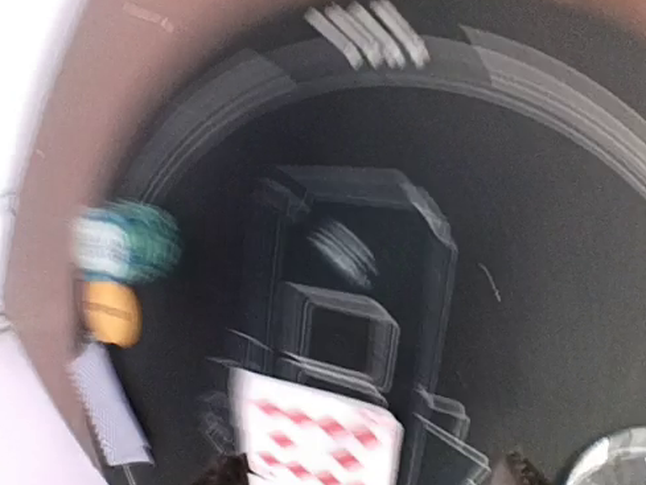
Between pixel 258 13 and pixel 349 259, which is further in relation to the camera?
pixel 258 13

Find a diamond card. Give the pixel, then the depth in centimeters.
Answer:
(321, 446), 20.6 centimeters

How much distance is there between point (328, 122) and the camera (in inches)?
8.15

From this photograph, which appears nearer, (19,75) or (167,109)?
(167,109)

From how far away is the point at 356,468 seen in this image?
0.643ft

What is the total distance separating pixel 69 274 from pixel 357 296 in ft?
0.92

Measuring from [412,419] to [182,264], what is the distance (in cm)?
15.9

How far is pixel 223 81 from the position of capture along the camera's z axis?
24.5 centimetres

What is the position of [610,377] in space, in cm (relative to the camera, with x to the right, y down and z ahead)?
(10.9, 5.2, 13.9)

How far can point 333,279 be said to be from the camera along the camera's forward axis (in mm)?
204

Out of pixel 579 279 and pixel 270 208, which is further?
pixel 270 208

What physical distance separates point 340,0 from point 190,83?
4.32 inches

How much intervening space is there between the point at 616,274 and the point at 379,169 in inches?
4.26

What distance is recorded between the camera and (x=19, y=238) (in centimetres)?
42.0

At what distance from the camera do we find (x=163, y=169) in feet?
0.89

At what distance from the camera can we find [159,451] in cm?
27.8

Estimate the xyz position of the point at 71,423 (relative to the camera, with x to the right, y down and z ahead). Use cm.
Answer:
(-24.6, 17.0, 35.9)

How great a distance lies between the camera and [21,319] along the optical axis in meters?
0.42
